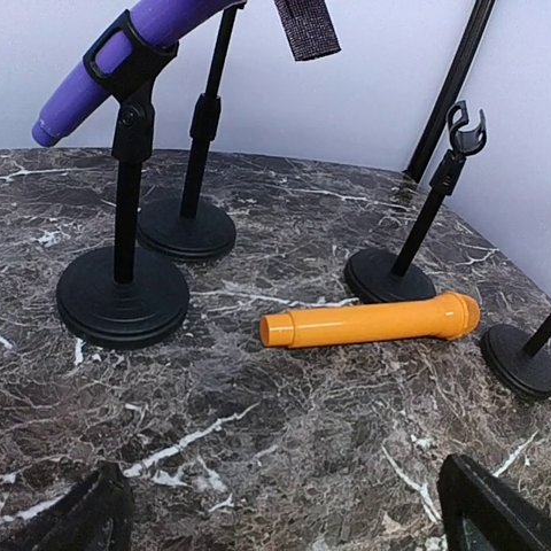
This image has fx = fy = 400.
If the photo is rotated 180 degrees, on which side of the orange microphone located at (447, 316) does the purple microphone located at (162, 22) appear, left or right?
right
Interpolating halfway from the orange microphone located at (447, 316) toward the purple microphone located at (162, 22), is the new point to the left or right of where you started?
left
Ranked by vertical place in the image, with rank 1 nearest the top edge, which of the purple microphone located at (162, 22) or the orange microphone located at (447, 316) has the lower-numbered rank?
the purple microphone
